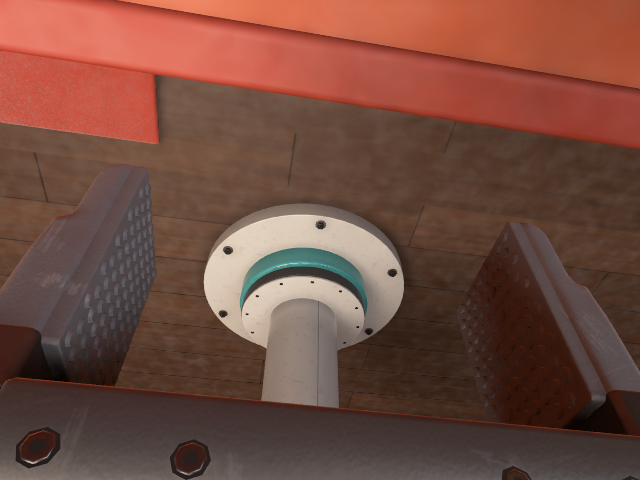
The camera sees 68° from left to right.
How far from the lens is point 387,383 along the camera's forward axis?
64.74 inches

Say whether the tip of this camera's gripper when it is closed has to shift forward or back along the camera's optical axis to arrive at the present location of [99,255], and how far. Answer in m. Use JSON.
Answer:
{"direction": "back", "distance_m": 0.042}

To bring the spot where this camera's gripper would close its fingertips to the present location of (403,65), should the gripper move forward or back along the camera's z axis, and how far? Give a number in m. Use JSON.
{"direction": "forward", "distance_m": 0.043}

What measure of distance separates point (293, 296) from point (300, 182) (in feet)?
0.91

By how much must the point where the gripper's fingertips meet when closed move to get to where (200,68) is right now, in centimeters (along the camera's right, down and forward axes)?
(-4.5, -6.6, 4.4)

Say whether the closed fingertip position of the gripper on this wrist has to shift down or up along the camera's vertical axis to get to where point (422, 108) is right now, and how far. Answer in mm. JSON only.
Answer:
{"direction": "up", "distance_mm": 54}

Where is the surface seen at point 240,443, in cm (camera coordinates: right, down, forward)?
(-1.0, 2.6, 6.0)

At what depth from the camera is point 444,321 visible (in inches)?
56.08

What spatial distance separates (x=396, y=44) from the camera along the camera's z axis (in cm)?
17.4

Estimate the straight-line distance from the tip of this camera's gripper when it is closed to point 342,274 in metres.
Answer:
1.03

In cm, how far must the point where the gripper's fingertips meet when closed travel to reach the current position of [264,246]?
104.4

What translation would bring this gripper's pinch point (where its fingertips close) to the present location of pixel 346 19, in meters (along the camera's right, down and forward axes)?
(0.009, -0.081, 0.037)

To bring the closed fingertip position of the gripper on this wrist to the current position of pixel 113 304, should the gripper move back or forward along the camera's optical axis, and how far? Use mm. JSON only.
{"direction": "back", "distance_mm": 32}

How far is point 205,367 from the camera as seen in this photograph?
158.4 cm

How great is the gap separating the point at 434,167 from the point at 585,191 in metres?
0.37

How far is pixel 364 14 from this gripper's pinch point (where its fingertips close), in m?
0.09

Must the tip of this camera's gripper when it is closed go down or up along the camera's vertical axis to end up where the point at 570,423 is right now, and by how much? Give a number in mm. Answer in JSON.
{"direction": "down", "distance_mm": 33}

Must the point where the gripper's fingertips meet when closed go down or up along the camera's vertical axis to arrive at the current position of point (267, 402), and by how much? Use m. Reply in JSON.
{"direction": "down", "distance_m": 0.020}

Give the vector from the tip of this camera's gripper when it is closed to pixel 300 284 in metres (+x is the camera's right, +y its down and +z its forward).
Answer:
(-0.047, 0.103, 0.988)

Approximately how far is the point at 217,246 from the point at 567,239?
89.3 centimetres
